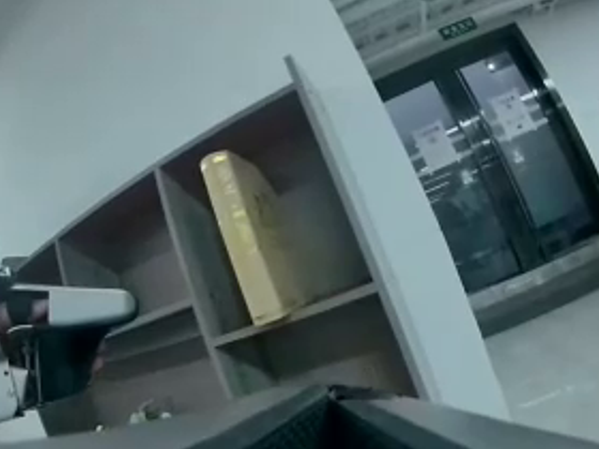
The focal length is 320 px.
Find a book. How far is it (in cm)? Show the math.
Position in the image: (244, 197)
Edges: (228, 152), (282, 315)
Size in the image = √((282 - 228)² + (315 - 152)²) = 172 px
Real size ≈ 22.0 cm
Depth = focal length · real size / size in the image = 320 · 22.0 / 172 = 40.9 cm
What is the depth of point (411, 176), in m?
0.506
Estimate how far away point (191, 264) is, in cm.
45.8
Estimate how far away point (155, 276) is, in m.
0.617
